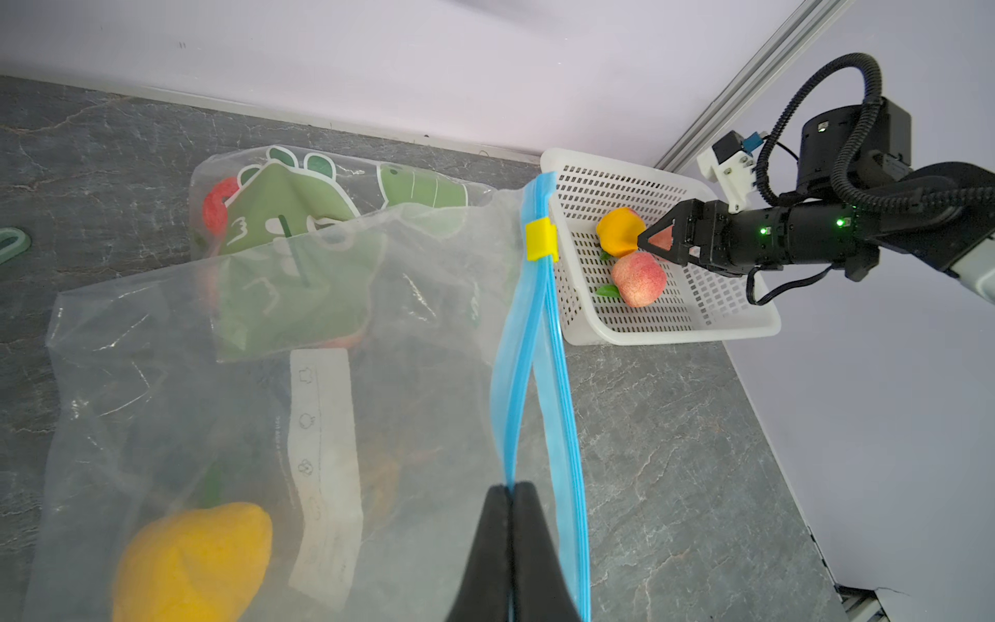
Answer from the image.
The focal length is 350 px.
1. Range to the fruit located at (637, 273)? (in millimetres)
484 mm
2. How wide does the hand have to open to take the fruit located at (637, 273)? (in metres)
0.065 m
